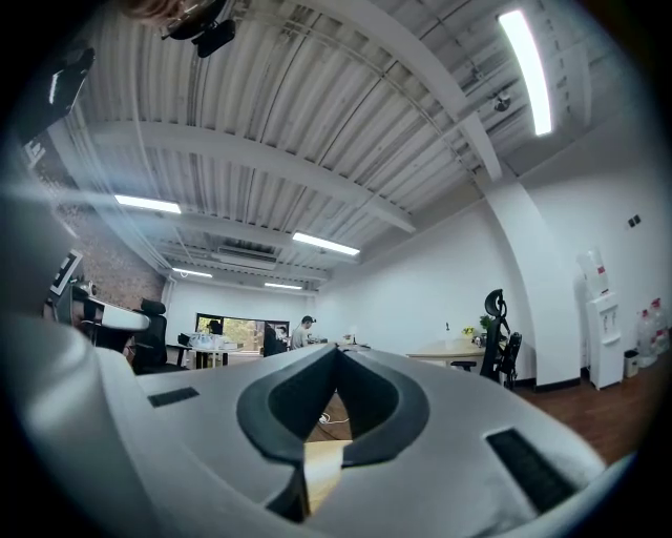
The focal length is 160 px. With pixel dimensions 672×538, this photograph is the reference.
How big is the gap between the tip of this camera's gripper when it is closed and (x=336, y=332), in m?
4.606

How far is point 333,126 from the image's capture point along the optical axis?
135.1 cm

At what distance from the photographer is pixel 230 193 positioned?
2.040 meters

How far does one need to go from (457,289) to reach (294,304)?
15.562 ft

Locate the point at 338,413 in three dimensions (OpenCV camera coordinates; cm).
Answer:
(1.6, 177.8, 152.9)

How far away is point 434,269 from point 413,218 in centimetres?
103.7

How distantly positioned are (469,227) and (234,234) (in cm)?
389.1

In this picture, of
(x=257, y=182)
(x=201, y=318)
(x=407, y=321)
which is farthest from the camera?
(x=201, y=318)

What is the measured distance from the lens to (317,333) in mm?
5233

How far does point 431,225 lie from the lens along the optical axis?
240.8 centimetres

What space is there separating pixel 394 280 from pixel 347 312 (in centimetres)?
167.6

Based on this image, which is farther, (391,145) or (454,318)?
(454,318)

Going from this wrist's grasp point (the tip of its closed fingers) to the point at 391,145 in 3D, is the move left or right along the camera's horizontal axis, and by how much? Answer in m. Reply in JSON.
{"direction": "right", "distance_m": 0.642}

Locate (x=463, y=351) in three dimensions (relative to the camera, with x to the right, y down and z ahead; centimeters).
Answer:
(115.8, 77.1, 112.8)

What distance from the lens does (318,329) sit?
5200 millimetres

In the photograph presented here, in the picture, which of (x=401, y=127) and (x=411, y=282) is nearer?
(x=401, y=127)

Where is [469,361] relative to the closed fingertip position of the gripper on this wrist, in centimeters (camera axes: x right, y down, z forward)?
(117.6, 78.1, 92.6)

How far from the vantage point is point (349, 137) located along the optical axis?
1472 millimetres

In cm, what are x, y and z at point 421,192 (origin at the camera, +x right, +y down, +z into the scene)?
(133.5, -118.4, 221.0)

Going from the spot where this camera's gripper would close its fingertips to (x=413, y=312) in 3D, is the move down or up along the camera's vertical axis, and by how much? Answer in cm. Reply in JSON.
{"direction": "down", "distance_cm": 73.2}

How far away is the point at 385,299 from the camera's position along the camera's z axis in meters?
3.107

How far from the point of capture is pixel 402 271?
9.402 feet

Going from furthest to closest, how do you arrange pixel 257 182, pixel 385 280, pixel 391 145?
pixel 385 280 > pixel 257 182 > pixel 391 145

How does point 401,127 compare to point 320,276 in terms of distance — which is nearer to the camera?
point 401,127

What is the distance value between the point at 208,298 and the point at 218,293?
0.373 meters

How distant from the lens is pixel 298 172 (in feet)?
5.252

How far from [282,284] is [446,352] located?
15.041 feet
